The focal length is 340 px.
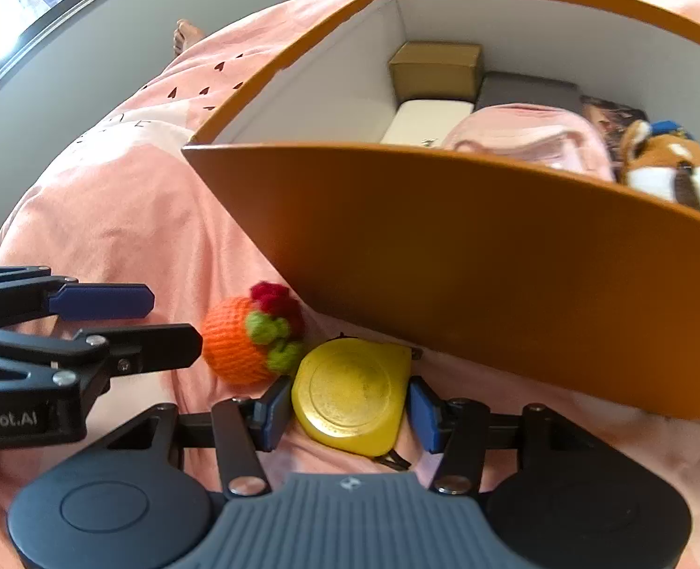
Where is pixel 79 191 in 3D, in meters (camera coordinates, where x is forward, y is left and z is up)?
(0.166, 0.169, 0.061)

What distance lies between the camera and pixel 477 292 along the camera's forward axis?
0.333 ft

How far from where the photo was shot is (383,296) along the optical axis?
0.135 metres

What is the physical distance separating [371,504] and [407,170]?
0.065 meters

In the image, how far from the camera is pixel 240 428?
0.080 metres

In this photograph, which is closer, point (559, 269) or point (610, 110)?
point (559, 269)

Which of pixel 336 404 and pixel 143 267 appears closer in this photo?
pixel 336 404

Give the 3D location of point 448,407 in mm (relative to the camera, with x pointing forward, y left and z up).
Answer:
(100, -30, -37)

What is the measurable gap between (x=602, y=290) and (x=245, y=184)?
0.107 meters

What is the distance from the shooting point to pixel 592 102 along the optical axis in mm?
186

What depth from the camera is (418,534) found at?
0.135 feet

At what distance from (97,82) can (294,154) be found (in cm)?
128.4

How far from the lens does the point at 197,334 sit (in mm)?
129

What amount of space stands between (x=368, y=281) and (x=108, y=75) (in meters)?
1.297

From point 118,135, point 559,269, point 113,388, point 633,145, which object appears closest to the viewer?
point 559,269

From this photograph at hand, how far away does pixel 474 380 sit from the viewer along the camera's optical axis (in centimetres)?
14.8

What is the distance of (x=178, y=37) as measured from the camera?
1.457ft
